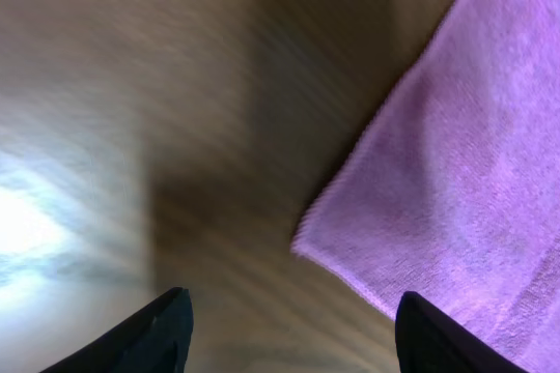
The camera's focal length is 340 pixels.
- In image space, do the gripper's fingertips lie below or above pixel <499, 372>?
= Above
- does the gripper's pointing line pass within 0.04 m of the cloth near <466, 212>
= No
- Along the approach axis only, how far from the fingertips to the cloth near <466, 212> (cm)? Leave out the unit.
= 7.6
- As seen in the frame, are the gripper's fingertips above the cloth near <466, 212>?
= No
